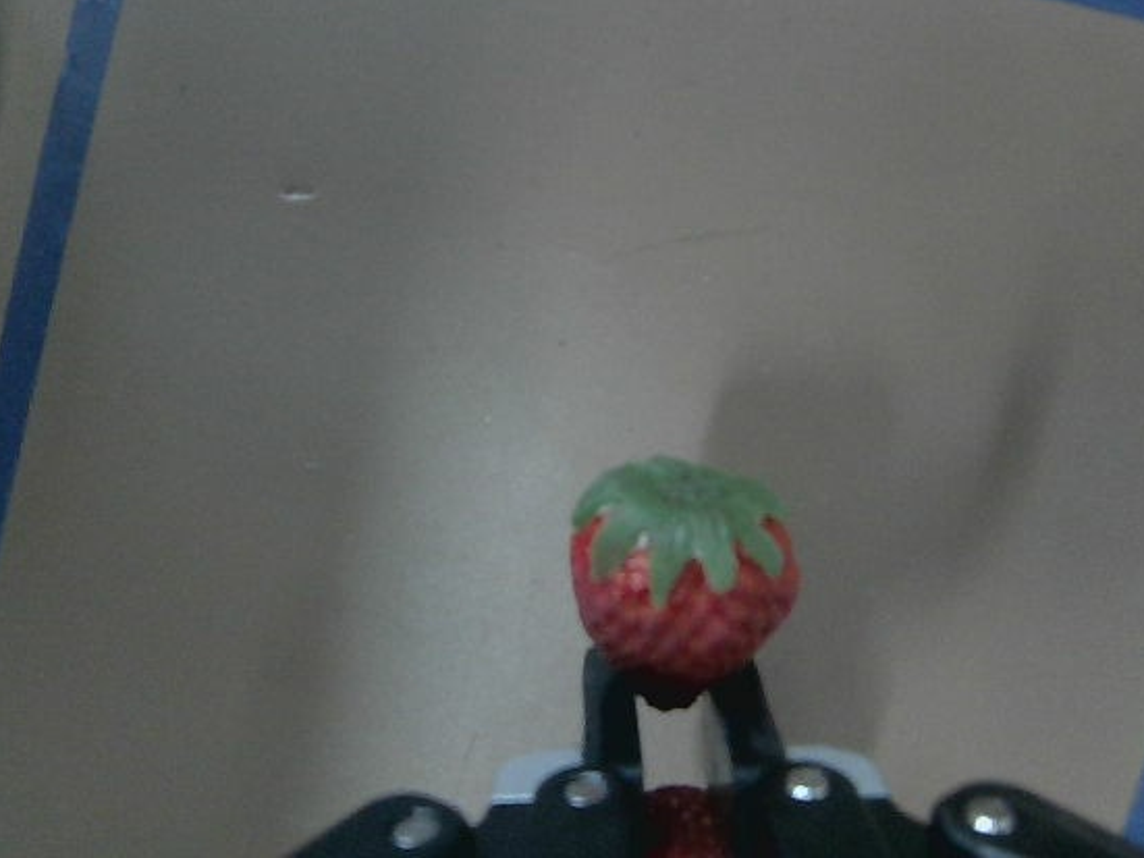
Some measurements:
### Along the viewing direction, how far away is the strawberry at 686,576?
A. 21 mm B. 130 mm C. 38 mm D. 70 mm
B

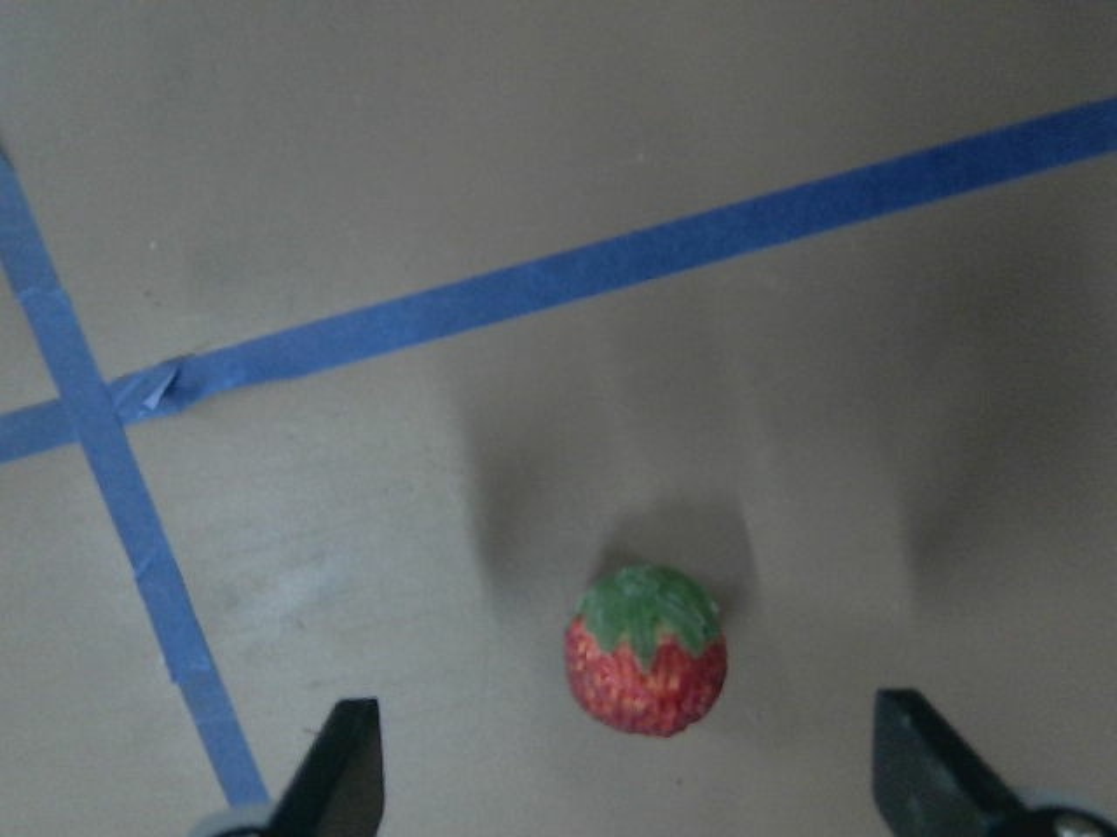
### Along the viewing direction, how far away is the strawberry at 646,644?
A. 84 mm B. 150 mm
B

